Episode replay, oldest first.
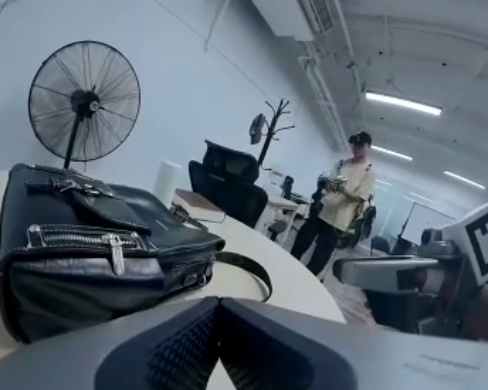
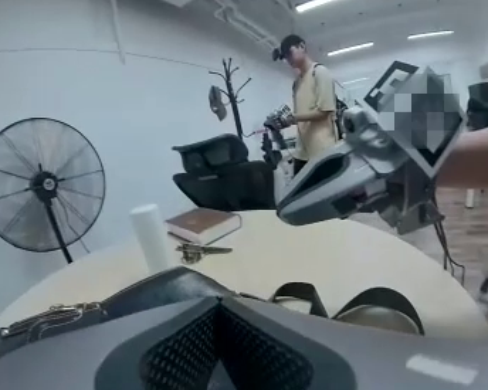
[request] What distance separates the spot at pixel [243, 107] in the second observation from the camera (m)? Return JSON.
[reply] {"answer_m": 3.194}
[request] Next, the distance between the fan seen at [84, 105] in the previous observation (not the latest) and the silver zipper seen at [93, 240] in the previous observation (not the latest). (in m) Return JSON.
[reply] {"answer_m": 1.370}
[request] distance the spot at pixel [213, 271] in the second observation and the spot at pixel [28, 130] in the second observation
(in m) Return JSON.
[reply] {"answer_m": 1.271}
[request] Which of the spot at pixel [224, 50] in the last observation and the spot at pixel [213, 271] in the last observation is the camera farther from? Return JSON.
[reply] {"answer": "spot at pixel [224, 50] in the last observation"}
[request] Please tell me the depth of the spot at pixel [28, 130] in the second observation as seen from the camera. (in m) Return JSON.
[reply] {"answer_m": 0.802}
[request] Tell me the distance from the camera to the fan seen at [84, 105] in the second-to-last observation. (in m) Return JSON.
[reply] {"answer_m": 1.052}
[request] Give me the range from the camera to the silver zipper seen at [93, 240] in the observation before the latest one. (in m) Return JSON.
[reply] {"answer_m": 0.159}
